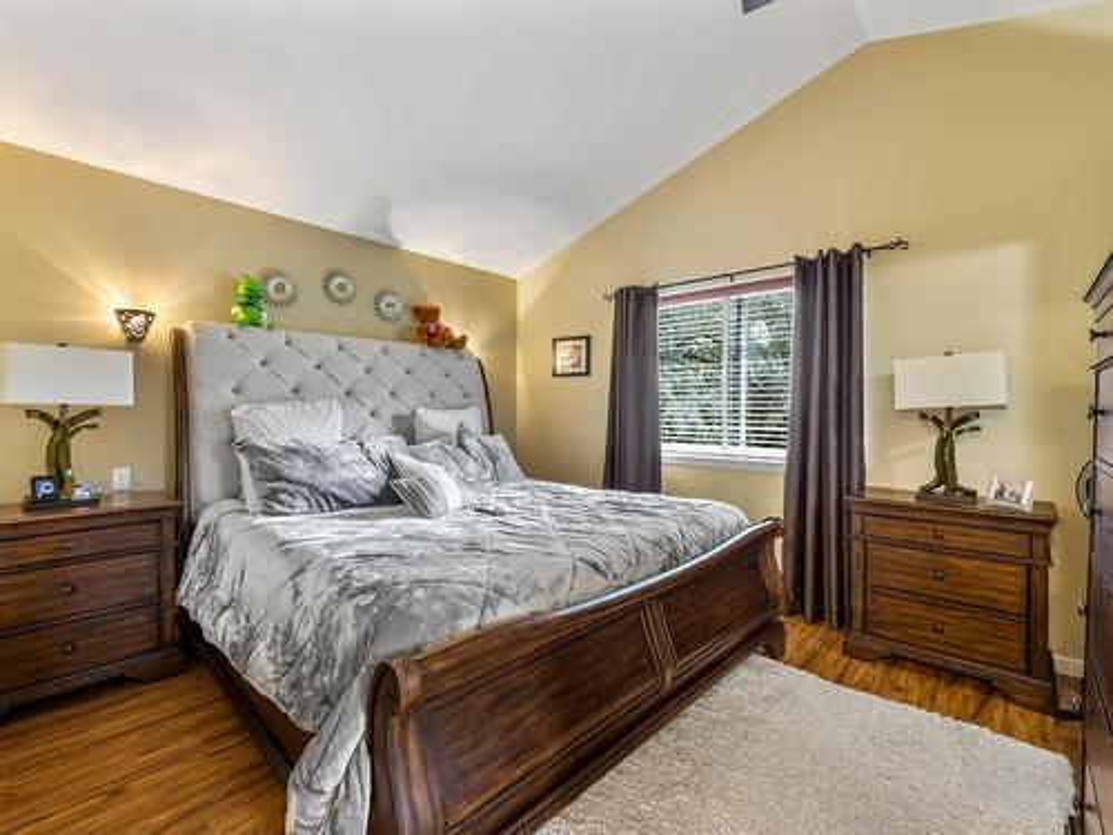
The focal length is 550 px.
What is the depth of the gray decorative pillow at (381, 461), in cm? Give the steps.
Opposite edges: (368, 436), (398, 502)
Actual size ≈ 38.6 cm
Size in the image = √((398 − 368)² + (502 − 436)²) = 72 px
Depth = focal length × actual size / size in the image = 550 × 38.6 / 72 = 294.9 cm
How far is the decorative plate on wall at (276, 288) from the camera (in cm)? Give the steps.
Opposite edges: (279, 268), (279, 307)
Actual size ≈ 23.1 cm
Size in the image = 307 − 268 = 39 px
Depth = focal length × actual size / size in the image = 550 × 23.1 / 39 = 325.8 cm
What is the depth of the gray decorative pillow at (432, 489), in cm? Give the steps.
Opposite edges: (391, 478), (472, 504)
Actual size ≈ 38.6 cm
Size in the image = √((472 − 391)² + (504 − 478)²) = 85 px
Depth = focal length × actual size / size in the image = 550 × 38.6 / 85 = 249.8 cm
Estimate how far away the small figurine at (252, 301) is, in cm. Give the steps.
Opposite edges: (249, 274), (249, 327)
Actual size ≈ 29.3 cm
Size in the image = 327 − 274 = 53 px
Depth = focal length × actual size / size in the image = 550 × 29.3 / 53 = 304.1 cm
